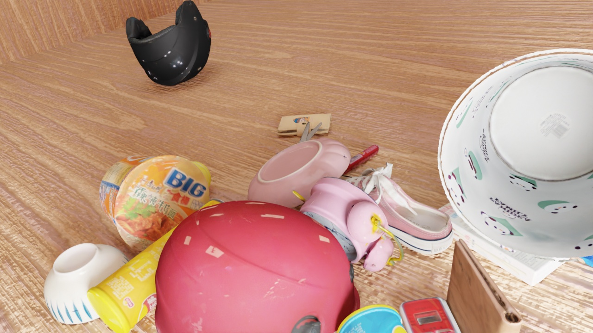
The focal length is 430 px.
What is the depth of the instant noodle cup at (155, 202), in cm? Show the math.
Edges: (116, 229), (205, 165)
Actual size ≈ 17.2 cm
Apparent size = √((205 − 116)² + (229 − 165)²) = 110 px
Distance = focal length × actual size ÷ apparent size = 430 × 17.2 ÷ 110 = 67.2 cm
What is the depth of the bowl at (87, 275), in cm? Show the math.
Edges: (103, 244), (62, 323)
Actual size ≈ 12.3 cm
Apparent size = √((103 − 62)² + (323 − 244)²) = 89 px
Distance = focal length × actual size ÷ apparent size = 430 × 12.3 ÷ 89 = 59.4 cm
